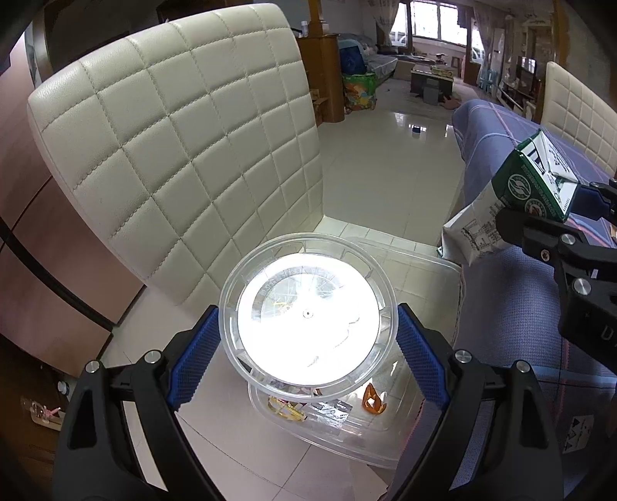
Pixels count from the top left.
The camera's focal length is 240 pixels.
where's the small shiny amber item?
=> It's in the clear plastic bin.
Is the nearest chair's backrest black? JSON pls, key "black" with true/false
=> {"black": false}
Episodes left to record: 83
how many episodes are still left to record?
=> 83 episodes
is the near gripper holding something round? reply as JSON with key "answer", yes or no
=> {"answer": "yes"}
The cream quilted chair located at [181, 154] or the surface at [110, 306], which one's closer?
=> the cream quilted chair located at [181, 154]
